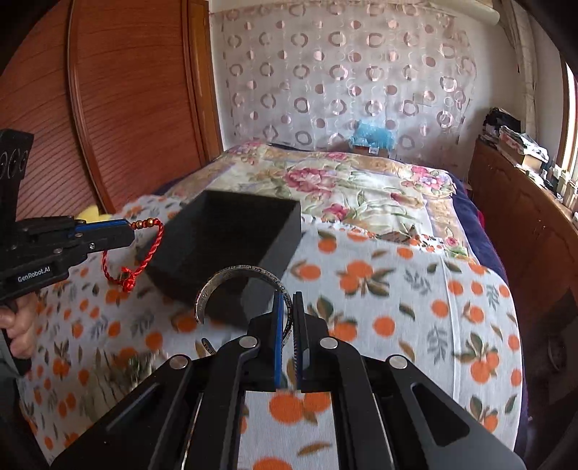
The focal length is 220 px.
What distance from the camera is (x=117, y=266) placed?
0.250 meters

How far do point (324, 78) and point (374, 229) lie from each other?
1551mm

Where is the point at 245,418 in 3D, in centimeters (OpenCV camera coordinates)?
(-3.1, 12.9, 12.5)

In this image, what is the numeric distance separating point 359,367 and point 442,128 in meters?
2.070

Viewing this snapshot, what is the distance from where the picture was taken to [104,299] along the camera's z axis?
0.206 meters

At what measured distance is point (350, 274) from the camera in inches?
8.78

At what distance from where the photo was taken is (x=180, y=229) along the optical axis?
23.4 cm

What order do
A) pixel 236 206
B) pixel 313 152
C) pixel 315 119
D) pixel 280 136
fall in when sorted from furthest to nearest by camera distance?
pixel 280 136
pixel 315 119
pixel 313 152
pixel 236 206

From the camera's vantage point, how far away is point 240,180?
1057 mm

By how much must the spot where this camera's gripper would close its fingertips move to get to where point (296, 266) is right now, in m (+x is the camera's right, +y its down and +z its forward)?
(0.008, -0.012, 0.107)

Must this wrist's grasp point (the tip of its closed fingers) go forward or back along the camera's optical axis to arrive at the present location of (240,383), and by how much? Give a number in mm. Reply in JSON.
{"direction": "back", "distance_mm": 70}

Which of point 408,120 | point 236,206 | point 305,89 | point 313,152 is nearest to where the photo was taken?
point 236,206

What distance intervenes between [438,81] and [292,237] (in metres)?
1.977

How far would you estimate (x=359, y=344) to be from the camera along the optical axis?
0.547ft

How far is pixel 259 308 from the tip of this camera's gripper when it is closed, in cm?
5.8

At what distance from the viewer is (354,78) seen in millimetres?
1410

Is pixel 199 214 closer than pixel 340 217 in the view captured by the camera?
Yes

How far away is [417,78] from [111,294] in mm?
2121

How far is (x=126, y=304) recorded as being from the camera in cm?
20.3

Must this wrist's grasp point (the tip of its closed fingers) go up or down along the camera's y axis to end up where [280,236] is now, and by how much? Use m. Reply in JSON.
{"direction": "up", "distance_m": 0.043}

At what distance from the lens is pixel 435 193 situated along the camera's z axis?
3.000 ft

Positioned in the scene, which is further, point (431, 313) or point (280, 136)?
point (280, 136)

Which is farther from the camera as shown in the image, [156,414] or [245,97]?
[245,97]

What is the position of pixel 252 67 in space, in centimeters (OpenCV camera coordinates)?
(-32.9, -162.4, 155.6)

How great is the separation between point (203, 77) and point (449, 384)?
2.399m

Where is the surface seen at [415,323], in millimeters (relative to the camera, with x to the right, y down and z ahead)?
(118, 73, 173)

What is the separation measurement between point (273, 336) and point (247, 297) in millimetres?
74
